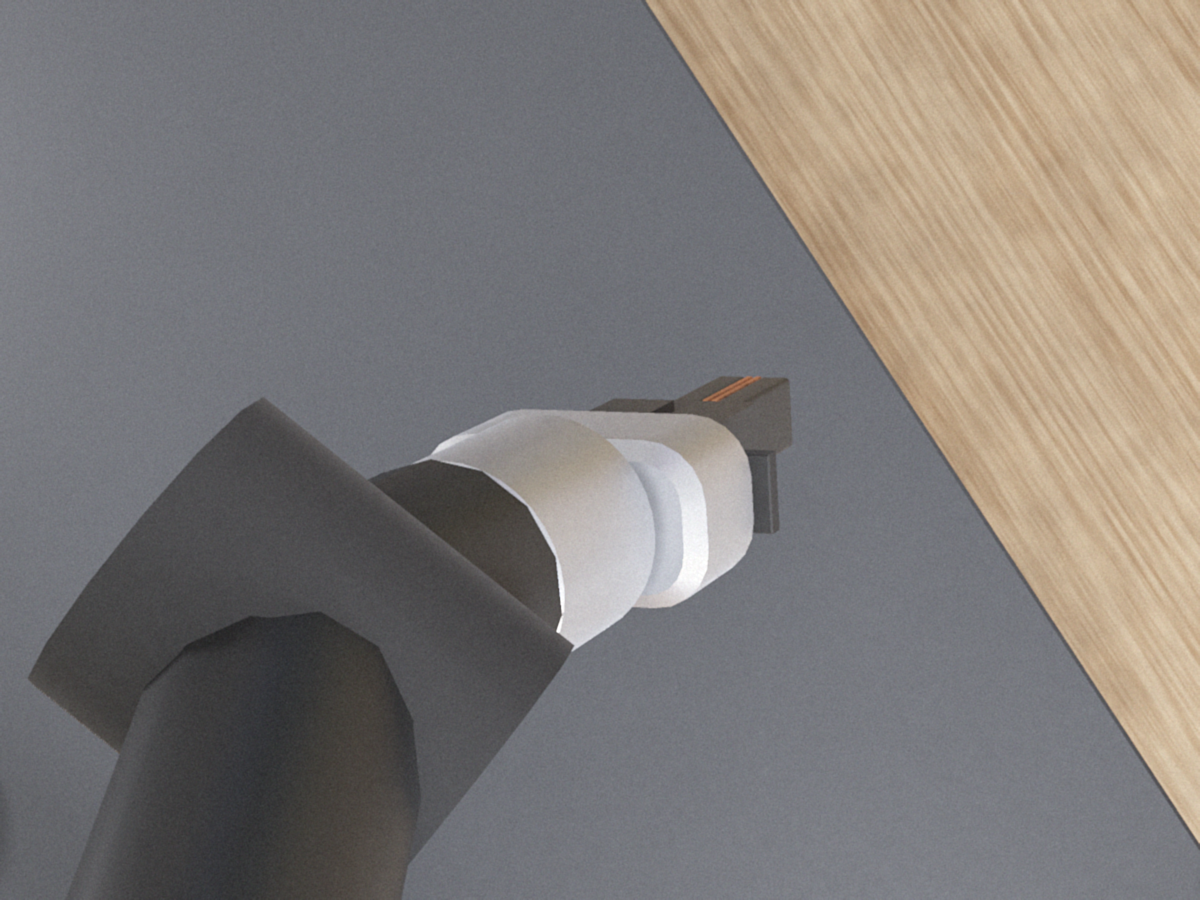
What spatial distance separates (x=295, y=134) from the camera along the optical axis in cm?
116.8

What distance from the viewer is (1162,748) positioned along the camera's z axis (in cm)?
210.6

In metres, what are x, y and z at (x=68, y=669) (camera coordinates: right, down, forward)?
(-0.116, 0.048, 0.594)

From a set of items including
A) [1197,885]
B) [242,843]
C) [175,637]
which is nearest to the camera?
[242,843]

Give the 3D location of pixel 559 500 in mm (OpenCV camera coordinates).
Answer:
(-10, 13, 687)

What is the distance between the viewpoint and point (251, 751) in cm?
54.0

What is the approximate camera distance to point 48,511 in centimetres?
116.8

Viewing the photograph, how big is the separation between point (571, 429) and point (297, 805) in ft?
0.70

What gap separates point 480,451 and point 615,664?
486mm

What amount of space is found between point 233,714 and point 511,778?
0.62m

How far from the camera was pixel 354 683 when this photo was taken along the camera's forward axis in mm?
572

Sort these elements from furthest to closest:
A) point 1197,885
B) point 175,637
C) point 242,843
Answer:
point 1197,885
point 175,637
point 242,843

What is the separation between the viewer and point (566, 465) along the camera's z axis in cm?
70.1

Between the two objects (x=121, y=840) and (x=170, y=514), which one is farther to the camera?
(x=170, y=514)

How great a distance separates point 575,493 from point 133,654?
0.15m

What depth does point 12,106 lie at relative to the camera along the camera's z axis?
1168 mm

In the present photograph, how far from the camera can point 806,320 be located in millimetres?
1168

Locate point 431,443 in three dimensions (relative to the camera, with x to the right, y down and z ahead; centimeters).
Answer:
(-7.2, -0.3, 116.8)

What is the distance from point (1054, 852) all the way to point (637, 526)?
1.681 feet

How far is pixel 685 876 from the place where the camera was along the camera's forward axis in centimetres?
116.8

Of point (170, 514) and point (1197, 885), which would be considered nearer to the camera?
point (170, 514)

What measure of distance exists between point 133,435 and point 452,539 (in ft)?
1.82
